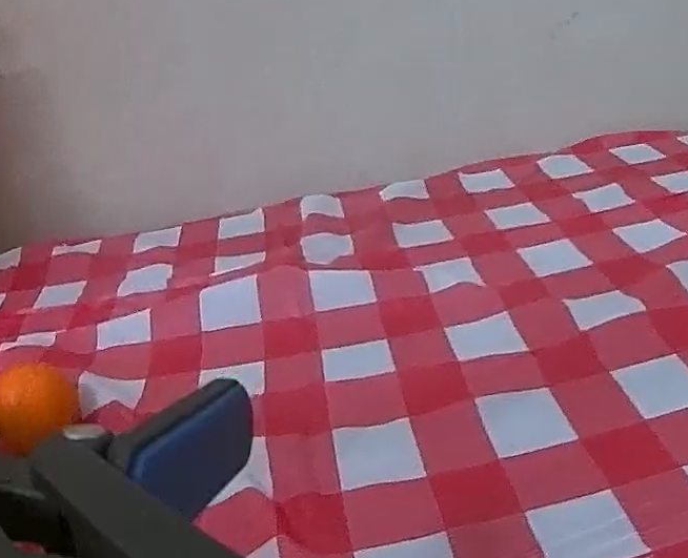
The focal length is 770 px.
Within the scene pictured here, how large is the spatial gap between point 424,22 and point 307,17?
7.9 cm

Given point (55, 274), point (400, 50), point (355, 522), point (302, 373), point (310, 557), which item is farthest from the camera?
point (400, 50)

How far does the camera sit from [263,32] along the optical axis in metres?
0.497

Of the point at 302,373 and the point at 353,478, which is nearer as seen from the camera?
the point at 353,478

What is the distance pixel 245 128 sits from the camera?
523 mm

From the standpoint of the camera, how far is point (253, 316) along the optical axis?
1.245 ft

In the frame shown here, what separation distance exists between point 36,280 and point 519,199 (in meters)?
0.306

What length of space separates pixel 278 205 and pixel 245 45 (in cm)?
10.8

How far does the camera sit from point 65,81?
0.497m

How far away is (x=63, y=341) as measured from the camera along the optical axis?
0.386m

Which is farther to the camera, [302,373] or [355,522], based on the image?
[302,373]

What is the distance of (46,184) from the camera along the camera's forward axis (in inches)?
20.62

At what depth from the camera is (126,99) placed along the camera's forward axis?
0.506m

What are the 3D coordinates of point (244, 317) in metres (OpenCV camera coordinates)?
(-0.049, 0.019, 0.380)

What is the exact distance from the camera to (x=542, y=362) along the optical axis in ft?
1.029

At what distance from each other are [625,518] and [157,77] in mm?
405

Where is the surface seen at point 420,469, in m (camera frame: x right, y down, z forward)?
(0.025, 0.067, 0.270)

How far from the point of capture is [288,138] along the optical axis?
0.528 metres

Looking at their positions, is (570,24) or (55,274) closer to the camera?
(55,274)

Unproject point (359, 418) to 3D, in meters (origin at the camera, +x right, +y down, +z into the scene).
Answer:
(0.005, 0.054, 0.303)

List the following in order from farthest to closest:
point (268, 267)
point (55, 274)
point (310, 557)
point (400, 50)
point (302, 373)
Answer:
point (400, 50), point (55, 274), point (268, 267), point (302, 373), point (310, 557)

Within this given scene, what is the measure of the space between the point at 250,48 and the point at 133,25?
0.082 meters

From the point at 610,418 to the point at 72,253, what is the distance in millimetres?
358
